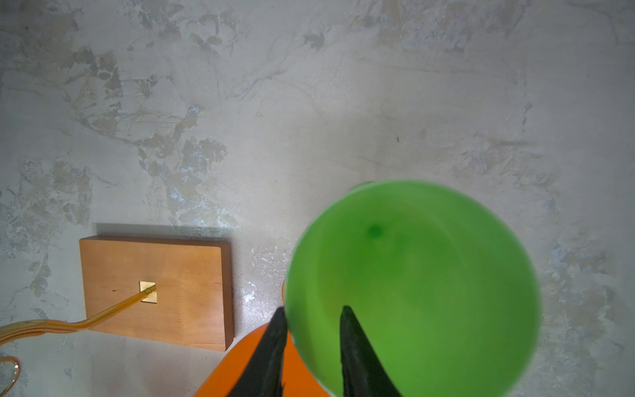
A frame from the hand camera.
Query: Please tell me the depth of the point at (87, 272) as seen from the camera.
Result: 11.7 in from the camera.
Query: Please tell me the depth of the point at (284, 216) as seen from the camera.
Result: 10.2 in from the camera.
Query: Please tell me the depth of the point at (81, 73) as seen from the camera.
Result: 11.9 in from the camera.
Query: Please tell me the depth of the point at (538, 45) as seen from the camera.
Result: 7.9 in from the camera.
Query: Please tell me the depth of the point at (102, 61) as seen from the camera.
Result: 11.5 in from the camera.
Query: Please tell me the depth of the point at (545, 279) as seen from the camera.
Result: 8.4 in from the camera.
